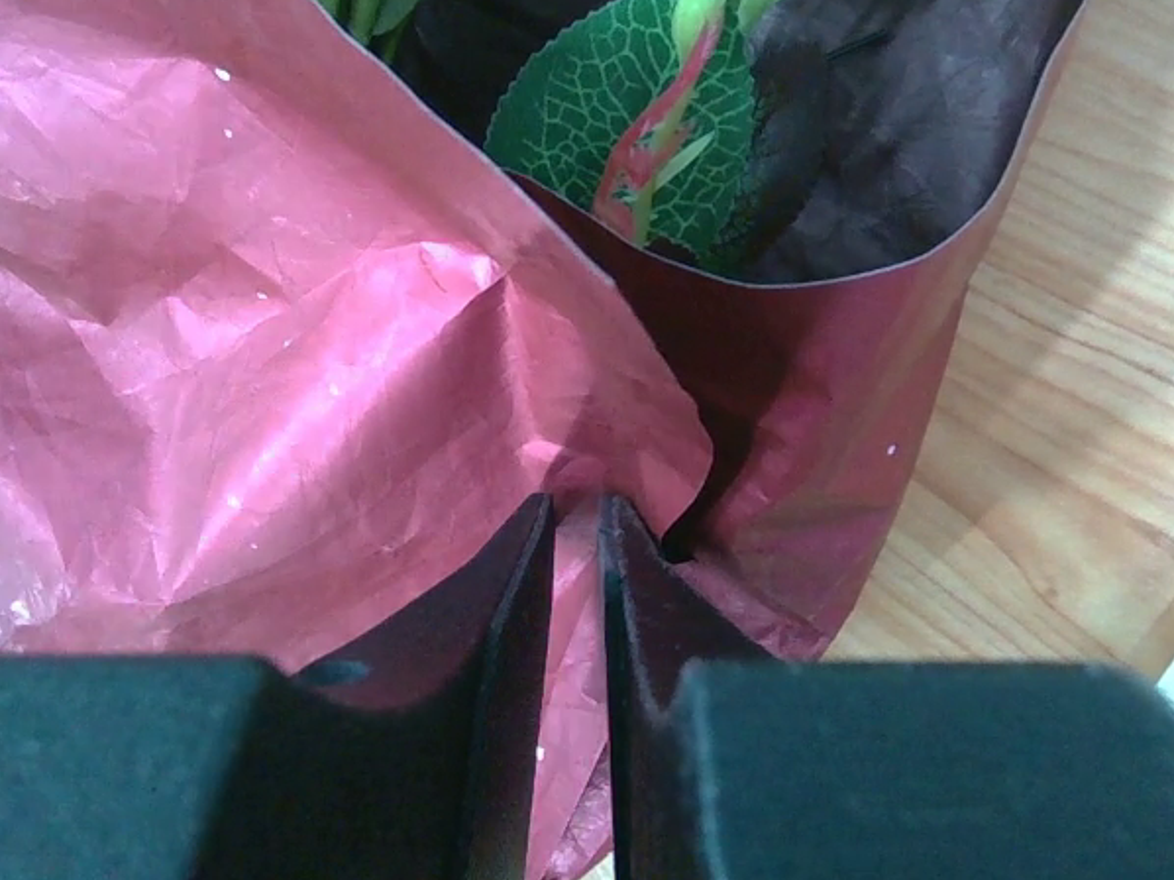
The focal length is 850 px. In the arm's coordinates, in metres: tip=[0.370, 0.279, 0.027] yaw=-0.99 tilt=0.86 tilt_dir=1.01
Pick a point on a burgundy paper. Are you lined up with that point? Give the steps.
Burgundy paper: at (224, 346)
Spot straight below the gripper: (596, 508)
Gap right in the picture ≈ -0.057 m
Gap up in the picture ≈ 0.030 m
Picture right, in the arm's axes = (cos(yaw), sin(yaw)) = (cos(-0.99), sin(-0.99)) = (0.549, -0.836)
Picture up, in the arm's axes = (-sin(yaw), cos(yaw)) = (0.836, 0.549)
Move = gap right × picture right + gap up × picture up = -0.057 × (0.549, -0.836) + 0.030 × (0.836, 0.549) = (-0.006, 0.064) m
Goal = tip + move = (0.370, 0.279) + (-0.006, 0.064) = (0.364, 0.343) m
Length of the move = √((-0.006)² + 0.064²) = 0.064 m
Lined up (within 0.02 m)? 0.064 ≥ 0.02, so no
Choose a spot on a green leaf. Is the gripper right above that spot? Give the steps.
Green leaf: at (599, 71)
Spot straight below the gripper: (596, 508)
Gap right in the picture ≈ 0.013 m
Gap up in the picture ≈ 0.071 m
Picture right, in the arm's axes = (cos(yaw), sin(yaw)) = (cos(-0.99), sin(-0.99)) = (0.549, -0.836)
Picture up, in the arm's axes = (-sin(yaw), cos(yaw)) = (0.836, 0.549)
Move = gap right × picture right + gap up × picture up = 0.013 × (0.549, -0.836) + 0.071 × (0.836, 0.549) = (0.066, 0.028) m
Goal = tip + move = (0.370, 0.279) + (0.066, 0.028) = (0.436, 0.307) m
Length of the move = √(0.066² + 0.028²) = 0.072 m
Lined up (within 0.02 m)? 0.072 ≥ 0.02, so no
